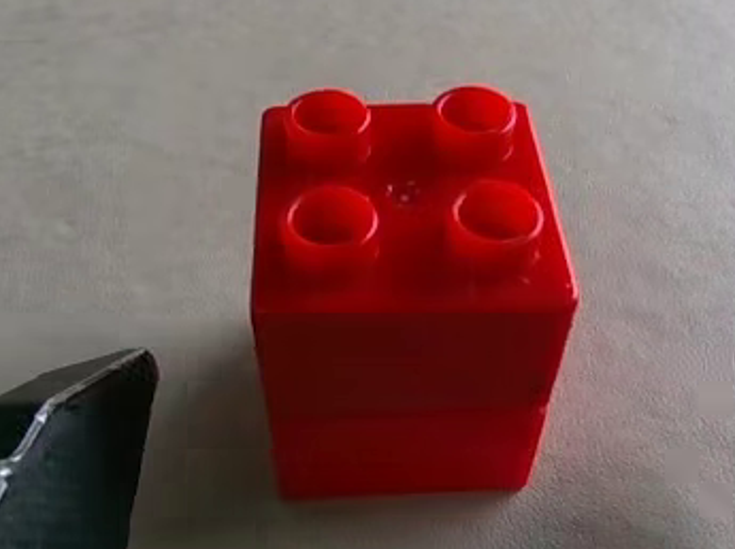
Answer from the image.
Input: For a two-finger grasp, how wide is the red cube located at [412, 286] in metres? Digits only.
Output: 0.032
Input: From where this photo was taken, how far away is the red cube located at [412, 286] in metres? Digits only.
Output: 0.084
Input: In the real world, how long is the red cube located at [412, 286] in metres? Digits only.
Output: 0.048
